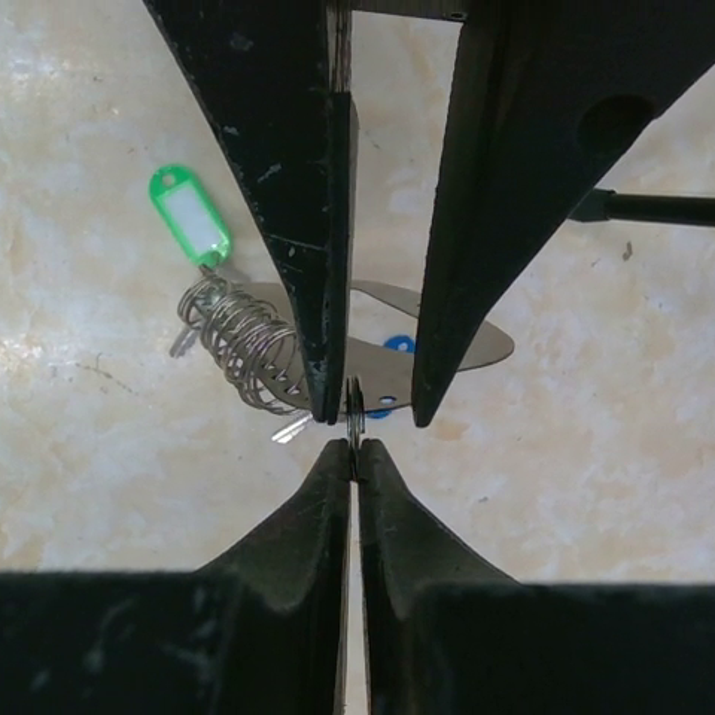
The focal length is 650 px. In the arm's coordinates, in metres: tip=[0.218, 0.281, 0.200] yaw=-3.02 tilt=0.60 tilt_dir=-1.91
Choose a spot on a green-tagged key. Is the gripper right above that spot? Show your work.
Green-tagged key: pixel (189, 216)
Going straight down, the gripper lands at: (252, 282)
Offset right in the picture ≈ -0.027 m
Offset up in the picture ≈ 0.033 m
Picture right, in the arm's axes = (cos(yaw), sin(yaw)) = (cos(-3.02), sin(-3.02)) = (-0.993, -0.121)
Picture up, in the arm's axes = (-sin(yaw), cos(yaw)) = (0.121, -0.993)
Move = offset right · picture right + offset up · picture up = -0.027 · (-0.993, -0.121) + 0.033 · (0.121, -0.993) = (0.031, -0.030) m
Target = tip + move = (0.218, 0.281) + (0.031, -0.030) = (0.249, 0.251) m
Length of the move = √(0.031² + (-0.030)²) = 0.043 m
Lined up (within 0.02 m)? 0.043 ≥ 0.02, so no
